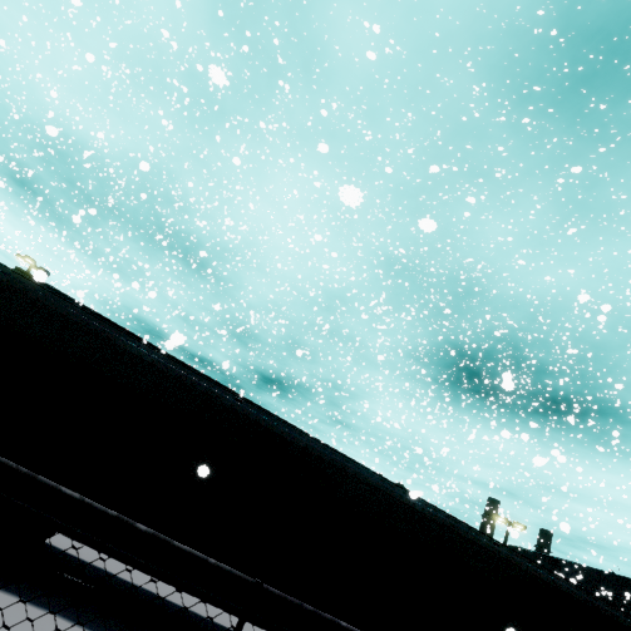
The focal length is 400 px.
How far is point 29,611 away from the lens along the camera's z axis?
14.7 ft

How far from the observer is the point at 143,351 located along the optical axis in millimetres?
6189

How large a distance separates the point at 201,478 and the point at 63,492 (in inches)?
175

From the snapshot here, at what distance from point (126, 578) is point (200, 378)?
465cm

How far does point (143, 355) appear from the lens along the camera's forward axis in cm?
617

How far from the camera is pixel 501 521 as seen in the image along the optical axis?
1272 inches

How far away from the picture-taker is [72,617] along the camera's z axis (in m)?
4.86

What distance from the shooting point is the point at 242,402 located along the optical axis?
6.57 m

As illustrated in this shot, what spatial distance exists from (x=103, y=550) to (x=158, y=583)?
12.9 ft

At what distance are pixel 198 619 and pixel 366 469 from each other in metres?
4.50

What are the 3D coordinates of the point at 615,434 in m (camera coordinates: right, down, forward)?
(7.15, 2.96, 10.18)

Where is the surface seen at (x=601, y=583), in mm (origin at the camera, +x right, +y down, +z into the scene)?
(36994, 35510, 53646)

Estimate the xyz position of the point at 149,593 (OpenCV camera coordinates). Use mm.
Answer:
(-3253, 5459, 7194)

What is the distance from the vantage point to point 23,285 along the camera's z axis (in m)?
5.83

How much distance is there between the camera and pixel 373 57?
514cm

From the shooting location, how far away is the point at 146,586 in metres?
7.49
